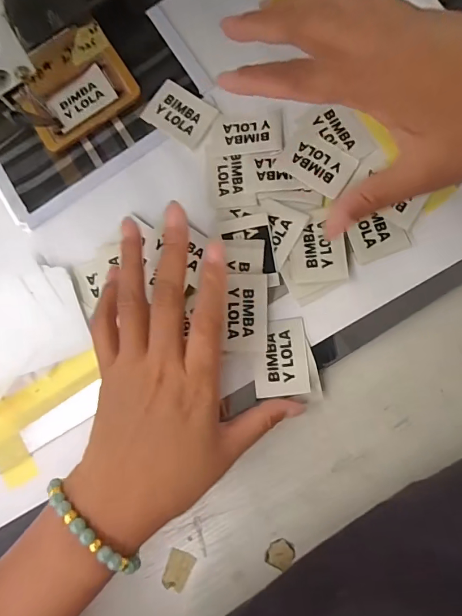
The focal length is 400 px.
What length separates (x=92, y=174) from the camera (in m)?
0.29

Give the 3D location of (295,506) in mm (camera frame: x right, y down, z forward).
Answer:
(43, 133, 266)

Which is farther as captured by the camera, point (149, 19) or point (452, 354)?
point (149, 19)

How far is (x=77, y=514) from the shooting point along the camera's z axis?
206 mm

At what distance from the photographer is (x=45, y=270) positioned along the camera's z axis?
0.915 feet

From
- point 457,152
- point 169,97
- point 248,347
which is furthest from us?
point 169,97

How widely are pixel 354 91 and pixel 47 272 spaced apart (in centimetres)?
22.2

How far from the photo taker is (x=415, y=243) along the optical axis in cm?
25.6

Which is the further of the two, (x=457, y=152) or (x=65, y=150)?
(x=65, y=150)

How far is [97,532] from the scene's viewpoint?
0.667ft

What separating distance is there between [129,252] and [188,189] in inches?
2.88

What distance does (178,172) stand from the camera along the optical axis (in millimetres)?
284

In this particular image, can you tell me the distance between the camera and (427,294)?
0.26 m

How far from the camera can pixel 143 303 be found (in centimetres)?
22.9

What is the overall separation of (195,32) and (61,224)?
173mm

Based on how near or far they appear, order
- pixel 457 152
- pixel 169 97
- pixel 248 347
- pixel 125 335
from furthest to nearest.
1. pixel 169 97
2. pixel 248 347
3. pixel 125 335
4. pixel 457 152

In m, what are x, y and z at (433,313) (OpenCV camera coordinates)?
(0.135, 0.004, 0.263)

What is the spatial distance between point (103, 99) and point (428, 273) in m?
0.26

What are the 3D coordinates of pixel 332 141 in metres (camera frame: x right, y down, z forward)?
(0.069, -0.114, 0.272)

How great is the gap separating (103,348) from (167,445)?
0.07 m

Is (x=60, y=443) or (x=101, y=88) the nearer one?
(x=60, y=443)

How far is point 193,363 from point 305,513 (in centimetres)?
13.5

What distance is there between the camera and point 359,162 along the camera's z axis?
26.6 centimetres
